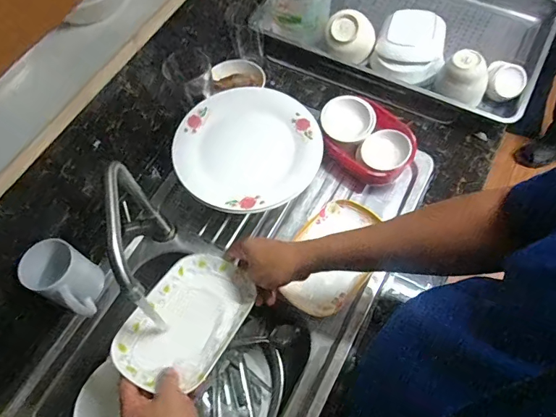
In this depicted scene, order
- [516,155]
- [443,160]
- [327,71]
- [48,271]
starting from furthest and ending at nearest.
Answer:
[516,155]
[327,71]
[443,160]
[48,271]

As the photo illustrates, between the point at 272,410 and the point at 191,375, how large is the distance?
0.206m

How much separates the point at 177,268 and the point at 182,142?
0.218 metres

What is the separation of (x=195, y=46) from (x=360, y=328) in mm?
581

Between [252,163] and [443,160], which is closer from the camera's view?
[252,163]

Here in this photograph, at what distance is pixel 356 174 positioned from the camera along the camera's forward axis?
0.770 metres

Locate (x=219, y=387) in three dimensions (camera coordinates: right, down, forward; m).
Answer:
(-0.099, 0.304, 0.691)

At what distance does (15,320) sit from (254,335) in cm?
36.9

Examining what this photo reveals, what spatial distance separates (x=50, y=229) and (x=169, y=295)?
21.5 cm

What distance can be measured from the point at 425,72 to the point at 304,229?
0.408 metres

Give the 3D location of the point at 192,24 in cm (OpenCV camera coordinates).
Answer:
(-15.4, -33.4, 78.7)

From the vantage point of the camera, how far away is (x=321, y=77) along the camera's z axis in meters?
0.884

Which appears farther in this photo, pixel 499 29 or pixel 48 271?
pixel 499 29

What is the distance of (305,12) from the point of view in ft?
2.867

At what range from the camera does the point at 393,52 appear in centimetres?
84.2

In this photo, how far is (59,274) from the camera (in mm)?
630

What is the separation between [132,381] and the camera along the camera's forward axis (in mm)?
514

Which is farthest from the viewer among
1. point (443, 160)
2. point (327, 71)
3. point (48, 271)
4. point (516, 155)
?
point (516, 155)

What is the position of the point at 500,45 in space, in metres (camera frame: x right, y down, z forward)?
(0.516, -0.377, 0.969)

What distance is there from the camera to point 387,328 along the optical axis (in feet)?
1.808

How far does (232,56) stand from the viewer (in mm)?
871

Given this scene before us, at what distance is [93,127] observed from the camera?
2.167 ft

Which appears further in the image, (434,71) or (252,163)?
(434,71)
